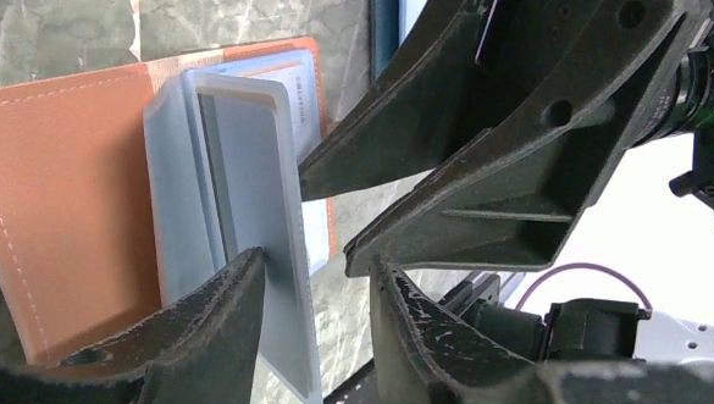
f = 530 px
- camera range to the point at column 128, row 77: 0.151 meters
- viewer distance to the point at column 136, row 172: 0.153 meters
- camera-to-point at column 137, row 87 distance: 0.153 meters
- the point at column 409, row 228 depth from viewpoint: 0.169 meters
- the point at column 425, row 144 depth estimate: 0.218 meters
